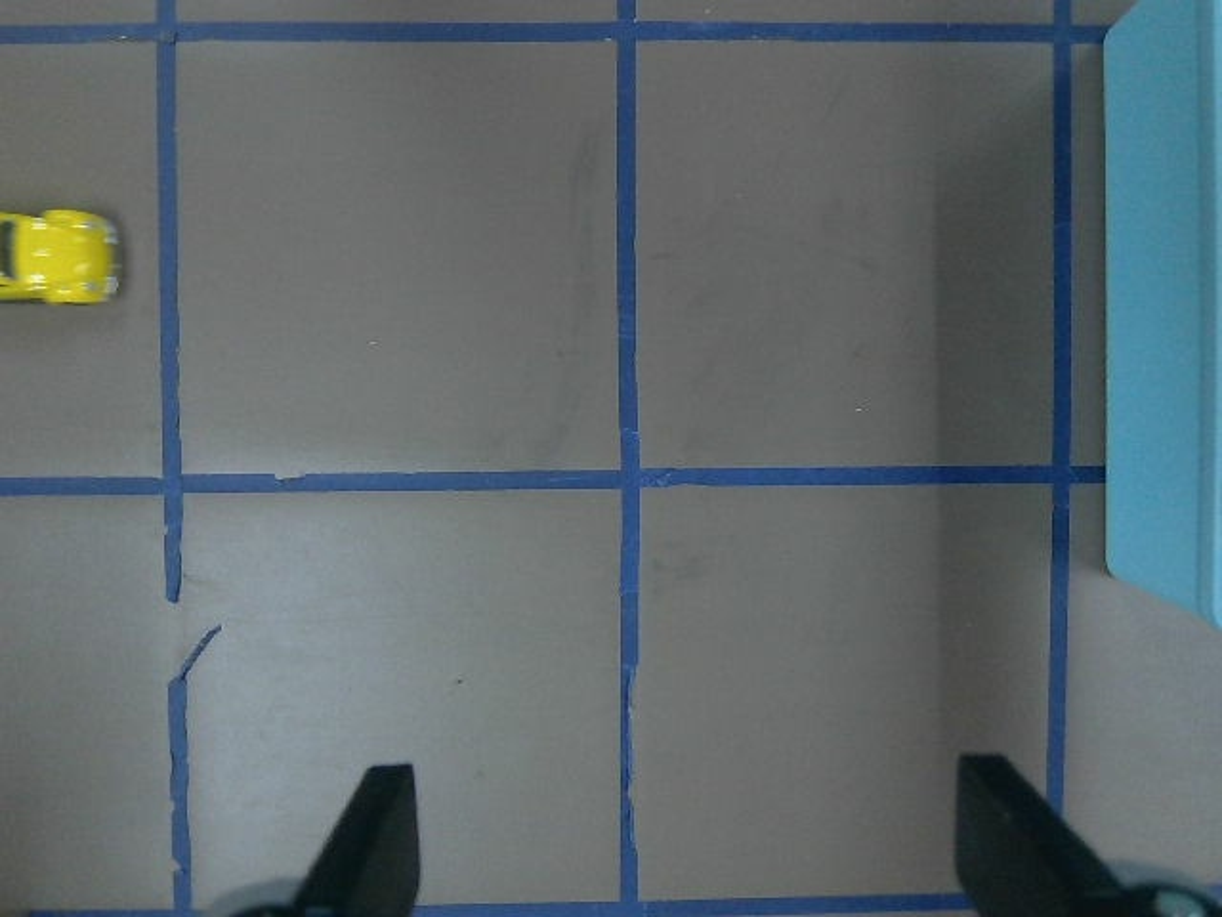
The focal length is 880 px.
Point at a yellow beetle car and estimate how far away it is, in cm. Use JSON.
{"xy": [58, 256], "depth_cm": 45.1}
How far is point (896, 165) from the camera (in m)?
0.480
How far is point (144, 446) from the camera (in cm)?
47.5
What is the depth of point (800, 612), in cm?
48.9
